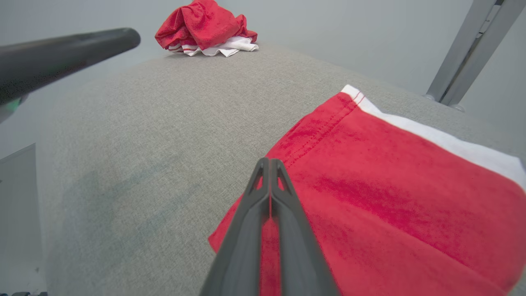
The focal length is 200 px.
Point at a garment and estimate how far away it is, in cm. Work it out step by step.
Location: (199, 26)
Edge pixels: (162, 25), (246, 25)
Span in the image = 246 - 162 = 84 px
Physical span ≈ 16.9 cm
Depth = focal length × physical span / span in the image = 200 × 16.9 / 84 = 40.2 cm
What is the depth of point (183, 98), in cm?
30.3
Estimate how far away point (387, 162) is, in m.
0.126
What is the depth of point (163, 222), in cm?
17.5
